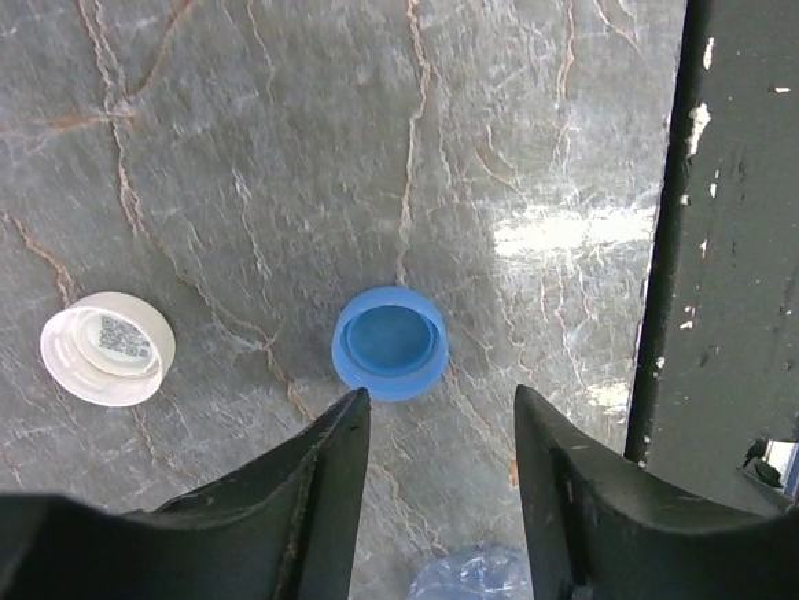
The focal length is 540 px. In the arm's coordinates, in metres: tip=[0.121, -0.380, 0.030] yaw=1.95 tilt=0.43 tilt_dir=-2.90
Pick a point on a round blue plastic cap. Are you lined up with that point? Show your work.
Round blue plastic cap: pixel (389, 339)
Going straight down, the gripper lands at: (438, 375)
Gap right in the image ~ -0.015 m
Gap up in the image ~ 0.009 m
Image right, in the arm's axes = (cos(yaw), sin(yaw)) = (cos(1.95), sin(1.95)) = (-0.370, 0.929)
Image up, in the arm's axes = (-sin(yaw), cos(yaw)) = (-0.929, -0.370)
Move = gap right * image right + gap up * image up = -0.015 * (-0.370, 0.929) + 0.009 * (-0.929, -0.370) = (-0.003, -0.017) m
Target = tip + move = (0.121, -0.380) + (-0.003, -0.017) = (0.118, -0.397) m
Distance to move = sqrt((-0.003)**2 + (-0.017)**2) = 0.017 m
Lined up (within 0.02 m)? 0.017 < 0.02, so yes
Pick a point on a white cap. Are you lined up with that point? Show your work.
White cap: pixel (107, 346)
Going straight down, the gripper lands at: (438, 375)
Gap right in the image ~ -0.095 m
Gap up in the image ~ 0.011 m
Image right, in the arm's axes = (cos(yaw), sin(yaw)) = (cos(1.95), sin(1.95)) = (-0.370, 0.929)
Image up, in the arm's axes = (-sin(yaw), cos(yaw)) = (-0.929, -0.370)
Move = gap right * image right + gap up * image up = -0.095 * (-0.370, 0.929) + 0.011 * (-0.929, -0.370) = (0.025, -0.092) m
Target = tip + move = (0.121, -0.380) + (0.025, -0.092) = (0.146, -0.472) m
Distance to move = sqrt(0.025**2 + (-0.092)**2) = 0.095 m
Lined up (within 0.02 m)? 0.095 >= 0.02, so no
